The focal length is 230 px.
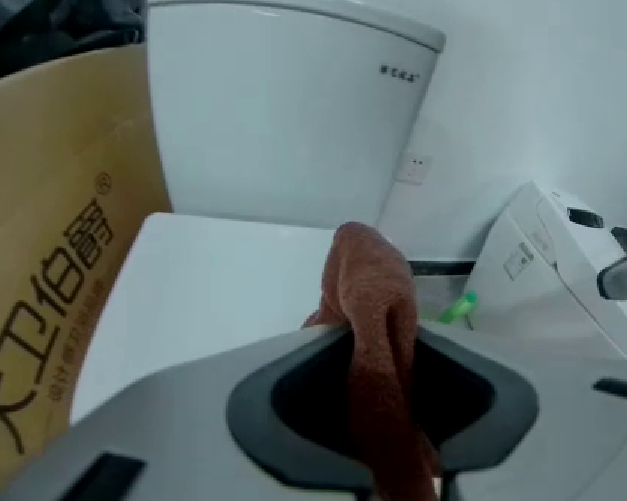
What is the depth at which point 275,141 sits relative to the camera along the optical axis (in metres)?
0.27

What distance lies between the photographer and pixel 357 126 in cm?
24.8

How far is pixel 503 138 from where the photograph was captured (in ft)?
1.35

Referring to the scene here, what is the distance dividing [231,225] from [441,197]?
21.59 inches

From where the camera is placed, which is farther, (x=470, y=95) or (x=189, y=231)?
(x=470, y=95)

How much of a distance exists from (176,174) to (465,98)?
58.2 cm

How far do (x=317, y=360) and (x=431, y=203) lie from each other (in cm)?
62.2

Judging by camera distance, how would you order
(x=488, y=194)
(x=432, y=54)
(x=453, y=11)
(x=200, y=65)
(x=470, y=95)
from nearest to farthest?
1. (x=432, y=54)
2. (x=200, y=65)
3. (x=453, y=11)
4. (x=470, y=95)
5. (x=488, y=194)

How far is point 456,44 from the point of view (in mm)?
277

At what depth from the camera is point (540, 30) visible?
0.619 ft

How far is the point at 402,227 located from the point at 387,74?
0.51 m

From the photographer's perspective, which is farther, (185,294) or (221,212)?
(221,212)

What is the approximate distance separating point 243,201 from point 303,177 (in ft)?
0.32

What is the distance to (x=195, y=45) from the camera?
7.38 inches

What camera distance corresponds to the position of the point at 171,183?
32.2 cm

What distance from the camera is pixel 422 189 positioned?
548 millimetres

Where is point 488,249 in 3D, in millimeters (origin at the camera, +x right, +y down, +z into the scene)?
(565, 15, 602)

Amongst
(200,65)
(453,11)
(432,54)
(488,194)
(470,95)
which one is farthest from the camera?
(488,194)

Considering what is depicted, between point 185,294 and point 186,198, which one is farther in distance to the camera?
point 186,198

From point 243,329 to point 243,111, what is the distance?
23.9cm

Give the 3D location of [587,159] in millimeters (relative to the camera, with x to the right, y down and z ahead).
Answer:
(957, -297, 386)

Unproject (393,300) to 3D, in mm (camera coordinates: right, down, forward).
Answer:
(33, 22, 93)

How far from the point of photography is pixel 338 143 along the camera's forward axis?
266mm
